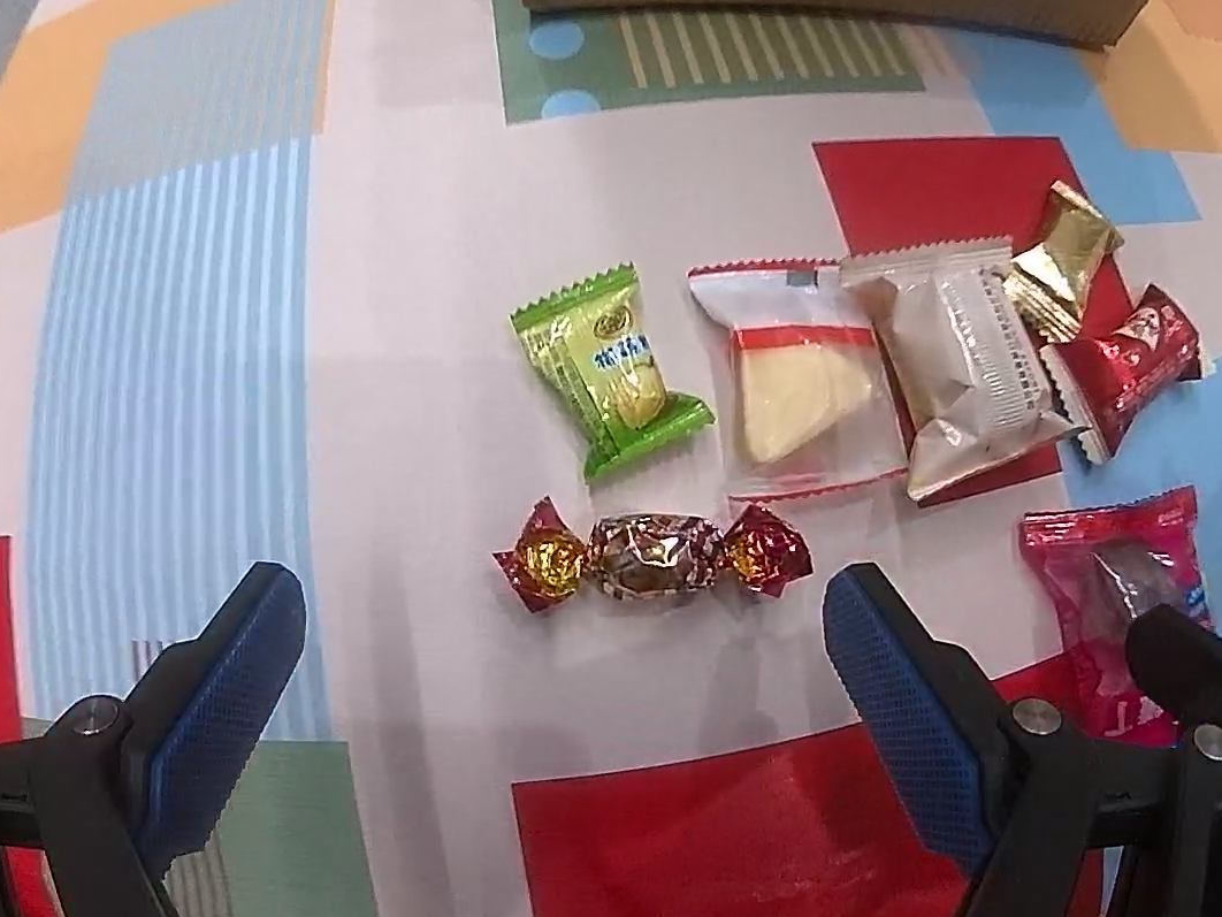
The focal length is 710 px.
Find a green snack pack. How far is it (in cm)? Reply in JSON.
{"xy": [581, 335], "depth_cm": 15.7}
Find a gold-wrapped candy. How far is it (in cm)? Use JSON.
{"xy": [1047, 283], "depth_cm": 15.7}
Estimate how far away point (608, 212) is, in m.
0.180
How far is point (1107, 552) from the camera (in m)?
0.127
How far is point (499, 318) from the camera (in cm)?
17.2
